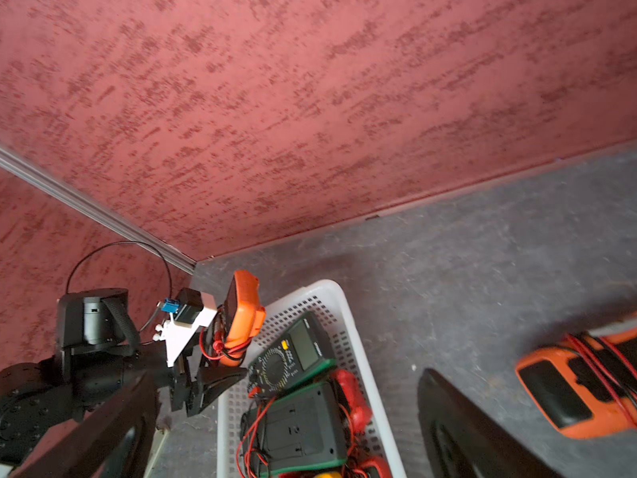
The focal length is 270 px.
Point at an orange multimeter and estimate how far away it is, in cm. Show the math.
Pixel: (243, 311)
Edges: (223, 317), (264, 319)
Span in the image = sqrt((264 - 223)^2 + (319 - 317)^2) = 41 px
Physical span: about 5.5 cm
Distance from the camera = focal length * physical span / span in the image = 270 * 5.5 / 41 = 36.2 cm
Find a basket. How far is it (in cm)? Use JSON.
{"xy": [320, 297], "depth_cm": 46.2}
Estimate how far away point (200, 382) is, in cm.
33.6
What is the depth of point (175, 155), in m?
0.552
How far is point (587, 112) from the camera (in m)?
0.385
